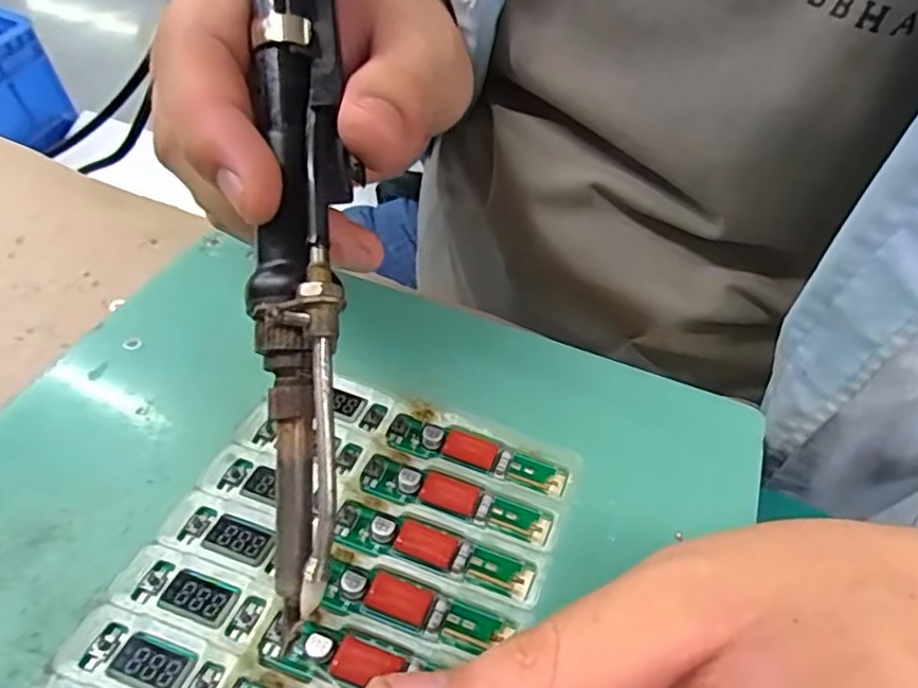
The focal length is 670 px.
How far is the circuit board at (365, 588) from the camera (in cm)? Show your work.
Edges: (179, 527), (501, 639)
True span ≈ 9.0 cm
Span in the image = √((501 - 179)² + (639 - 527)²) = 341 px
Depth = focal length × true span / span in the image = 670 × 9.0 / 341 = 17.7 cm
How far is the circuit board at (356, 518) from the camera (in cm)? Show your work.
Edges: (208, 486), (550, 534)
True span ≈ 9.6 cm
Span in the image = √((550 - 208)² + (534 - 486)²) = 345 px
Depth = focal length × true span / span in the image = 670 × 9.6 / 345 = 18.6 cm
